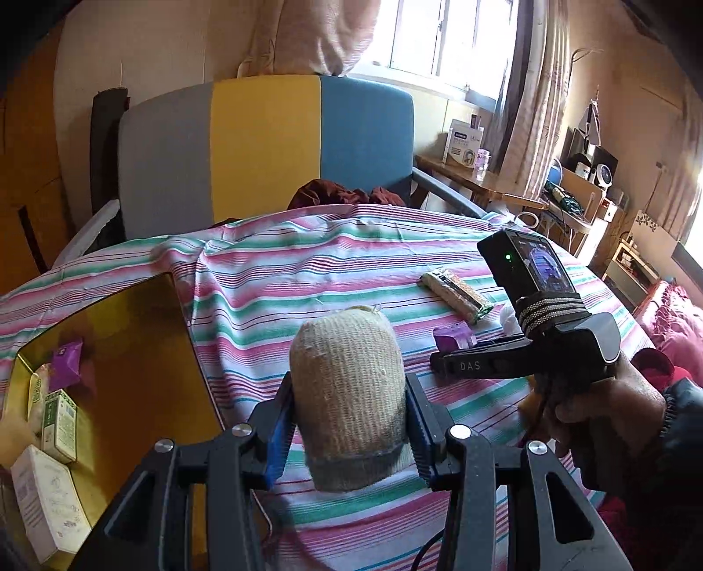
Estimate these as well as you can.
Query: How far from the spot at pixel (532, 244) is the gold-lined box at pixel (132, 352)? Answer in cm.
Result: 39.8 cm
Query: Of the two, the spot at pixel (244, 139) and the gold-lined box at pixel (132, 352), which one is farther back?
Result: the spot at pixel (244, 139)
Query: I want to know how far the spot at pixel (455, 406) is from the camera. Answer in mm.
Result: 233 mm
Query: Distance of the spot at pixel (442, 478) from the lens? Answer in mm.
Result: 61 mm
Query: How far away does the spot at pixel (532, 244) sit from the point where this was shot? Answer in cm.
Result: 16.9 cm
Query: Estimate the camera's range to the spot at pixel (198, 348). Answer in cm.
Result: 24.5 cm
